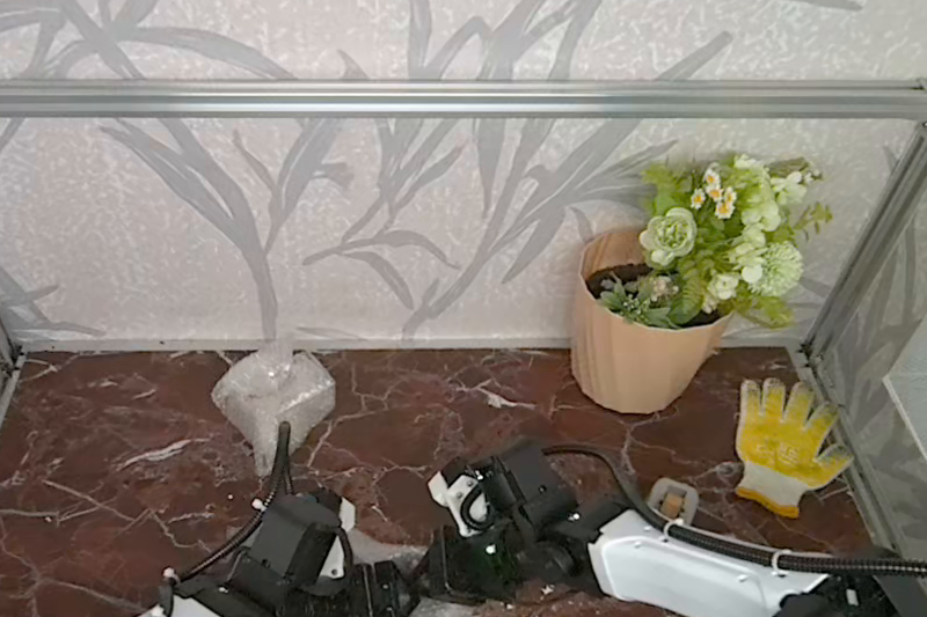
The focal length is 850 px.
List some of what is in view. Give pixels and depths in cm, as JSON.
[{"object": "yellow work glove", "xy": [779, 446], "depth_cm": 111.4}, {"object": "terracotta flower pot", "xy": [608, 346], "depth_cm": 105.1}]
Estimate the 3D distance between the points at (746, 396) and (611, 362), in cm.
23.8
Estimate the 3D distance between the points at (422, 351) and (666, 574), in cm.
67.6
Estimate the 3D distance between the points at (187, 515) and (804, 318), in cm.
91.0
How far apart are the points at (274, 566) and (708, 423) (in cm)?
71.6
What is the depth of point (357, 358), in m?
1.227
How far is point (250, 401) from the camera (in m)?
1.050
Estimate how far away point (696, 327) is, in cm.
102.4
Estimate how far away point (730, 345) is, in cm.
127.9
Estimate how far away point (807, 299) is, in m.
1.208
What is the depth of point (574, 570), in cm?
68.8
